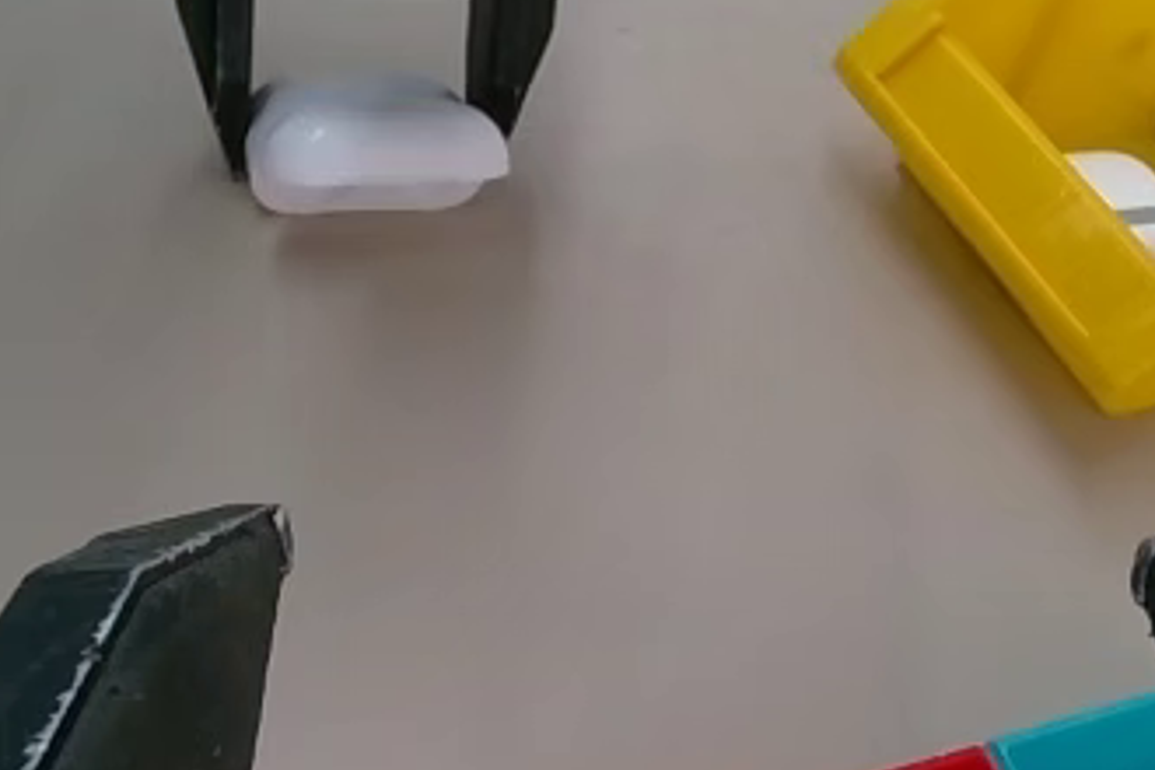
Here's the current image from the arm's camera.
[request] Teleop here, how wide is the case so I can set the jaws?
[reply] 3.0 centimeters.
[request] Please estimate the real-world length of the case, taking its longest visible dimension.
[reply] 5.8 centimeters.
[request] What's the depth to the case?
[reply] 30.4 centimeters.
